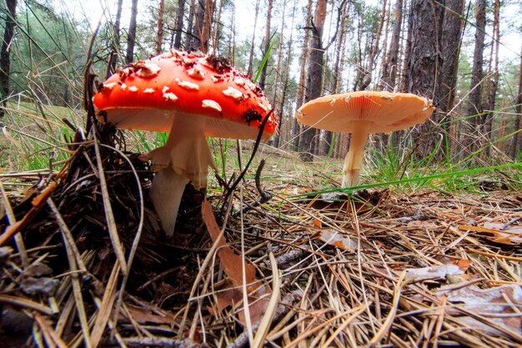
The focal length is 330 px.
| the dry brown leaf near (235, 274) width (real) (centimeters) | 2.9 |
| the mushroom stem near (179, 167) end-to-end length (centimeters) | 7.2 |
| the dry brown leaf near (235, 274) vs the mushroom stem near (179, 167) closest | dry brown leaf |
